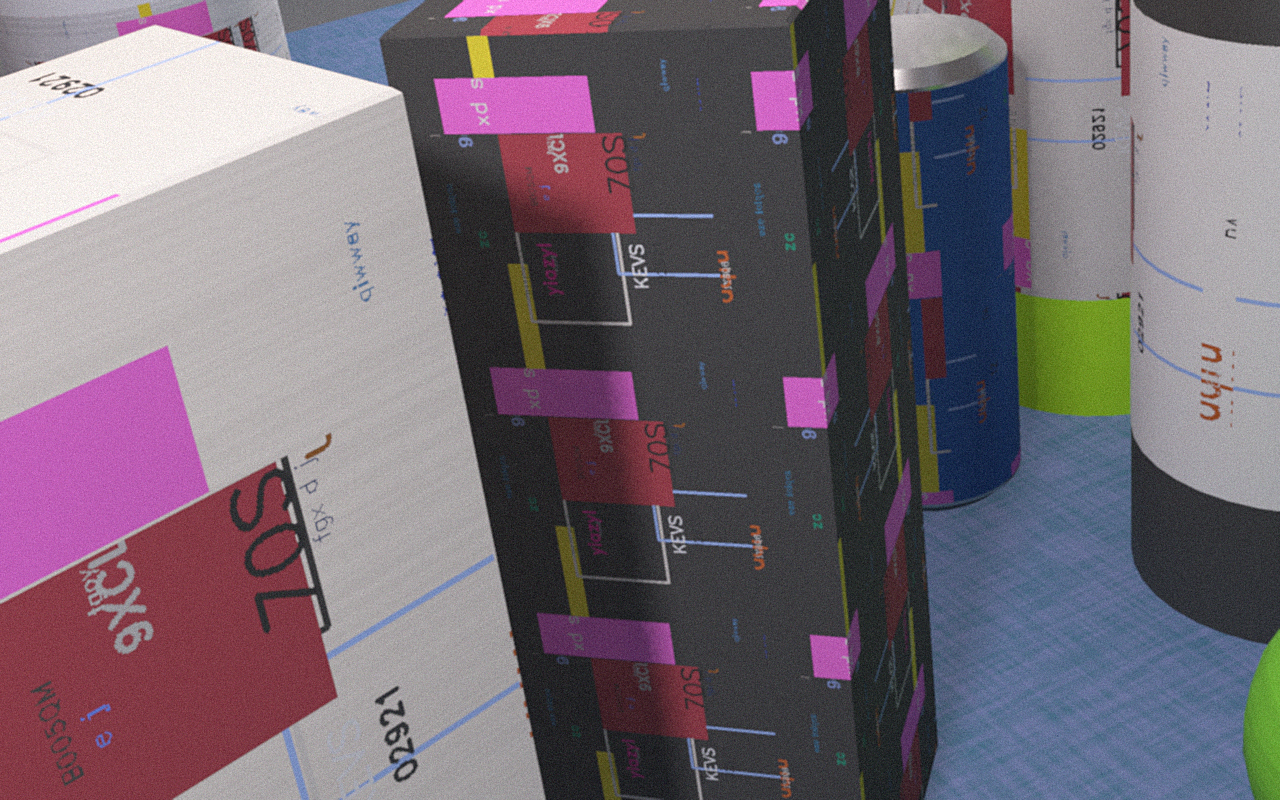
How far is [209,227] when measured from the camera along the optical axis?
0.212 meters

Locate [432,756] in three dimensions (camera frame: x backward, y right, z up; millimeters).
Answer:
(-261, -30, -51)

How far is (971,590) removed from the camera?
0.488 m

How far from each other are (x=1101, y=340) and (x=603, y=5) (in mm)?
293

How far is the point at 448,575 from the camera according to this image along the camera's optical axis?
253 millimetres

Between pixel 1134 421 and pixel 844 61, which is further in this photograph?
pixel 1134 421

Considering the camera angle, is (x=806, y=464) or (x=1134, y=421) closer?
(x=806, y=464)

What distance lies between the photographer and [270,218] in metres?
0.217

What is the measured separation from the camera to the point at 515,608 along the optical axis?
0.352 metres

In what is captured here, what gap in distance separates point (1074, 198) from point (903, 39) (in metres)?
0.081

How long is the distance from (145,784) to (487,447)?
0.389 ft

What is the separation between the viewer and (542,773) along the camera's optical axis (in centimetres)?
37.2

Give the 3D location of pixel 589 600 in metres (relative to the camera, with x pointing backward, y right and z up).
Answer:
(-0.345, -0.010, -0.038)

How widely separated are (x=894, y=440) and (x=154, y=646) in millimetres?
184

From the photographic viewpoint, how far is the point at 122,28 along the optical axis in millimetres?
535

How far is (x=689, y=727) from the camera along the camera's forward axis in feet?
1.160

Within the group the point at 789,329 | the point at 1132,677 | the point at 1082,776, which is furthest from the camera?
the point at 1132,677

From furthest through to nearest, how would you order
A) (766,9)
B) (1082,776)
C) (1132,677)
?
(1132,677), (1082,776), (766,9)

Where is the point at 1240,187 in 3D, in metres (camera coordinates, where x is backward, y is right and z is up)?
(-0.399, 0.132, 0.047)

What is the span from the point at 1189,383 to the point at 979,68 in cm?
9.7

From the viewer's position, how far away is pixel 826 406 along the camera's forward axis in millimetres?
309

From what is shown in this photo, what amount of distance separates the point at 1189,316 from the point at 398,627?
24.4 centimetres

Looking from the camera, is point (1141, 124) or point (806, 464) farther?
point (1141, 124)
